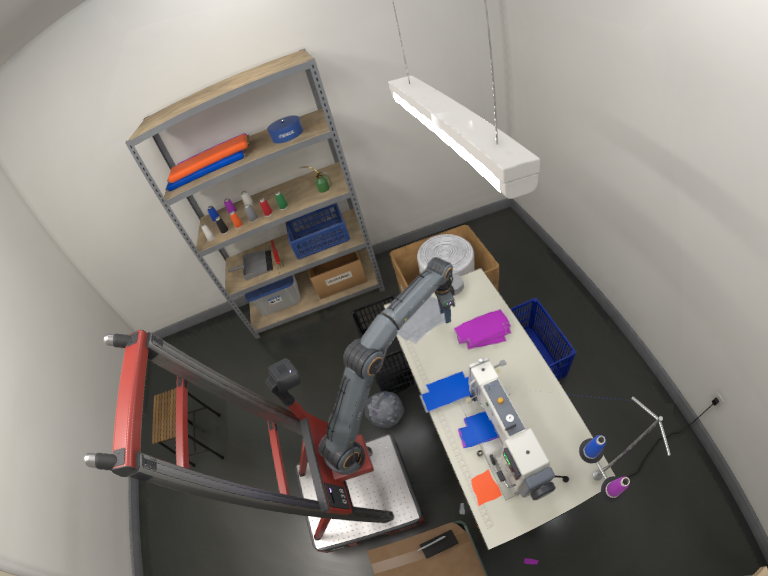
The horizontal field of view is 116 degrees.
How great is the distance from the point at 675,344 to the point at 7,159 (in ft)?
14.747

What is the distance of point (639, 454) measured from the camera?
1.707 meters

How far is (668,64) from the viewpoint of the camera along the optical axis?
44.55 inches

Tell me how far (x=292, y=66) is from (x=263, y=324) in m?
1.904

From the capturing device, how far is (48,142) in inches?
66.60

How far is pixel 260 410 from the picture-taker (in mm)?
1305

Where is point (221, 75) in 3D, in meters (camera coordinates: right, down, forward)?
(-0.987, -1.291, 1.913)

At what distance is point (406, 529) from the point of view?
1729 mm

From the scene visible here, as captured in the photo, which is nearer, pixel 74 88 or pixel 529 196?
pixel 74 88

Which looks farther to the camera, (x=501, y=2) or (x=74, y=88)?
(x=501, y=2)

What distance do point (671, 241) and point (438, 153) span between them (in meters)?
1.796

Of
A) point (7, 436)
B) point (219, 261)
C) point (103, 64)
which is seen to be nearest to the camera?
point (7, 436)

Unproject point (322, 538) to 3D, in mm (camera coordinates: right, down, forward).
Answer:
(-317, 1290, 1646)

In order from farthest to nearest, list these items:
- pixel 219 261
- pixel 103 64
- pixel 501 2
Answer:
pixel 219 261, pixel 501 2, pixel 103 64

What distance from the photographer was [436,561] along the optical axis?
128.7cm

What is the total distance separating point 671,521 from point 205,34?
3833 mm

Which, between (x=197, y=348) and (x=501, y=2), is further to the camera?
(x=197, y=348)

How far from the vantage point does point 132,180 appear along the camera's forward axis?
2.136 meters

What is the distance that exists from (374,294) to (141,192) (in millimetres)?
1918

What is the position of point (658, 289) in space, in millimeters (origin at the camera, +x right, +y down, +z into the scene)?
(1581, 9, 1794)

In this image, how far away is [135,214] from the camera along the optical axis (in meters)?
2.305

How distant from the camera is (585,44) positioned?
1563mm

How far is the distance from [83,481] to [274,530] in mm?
1296
